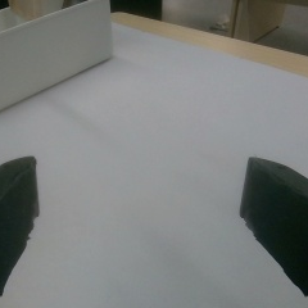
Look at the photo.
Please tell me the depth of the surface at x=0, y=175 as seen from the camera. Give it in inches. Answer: 3.0 in
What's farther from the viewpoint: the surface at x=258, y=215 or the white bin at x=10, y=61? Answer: the white bin at x=10, y=61
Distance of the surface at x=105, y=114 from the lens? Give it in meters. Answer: 0.335 m
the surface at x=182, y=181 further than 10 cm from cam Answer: yes
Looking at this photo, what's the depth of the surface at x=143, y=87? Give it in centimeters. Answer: 37.4 cm
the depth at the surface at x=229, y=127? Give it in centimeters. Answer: 30.9 cm
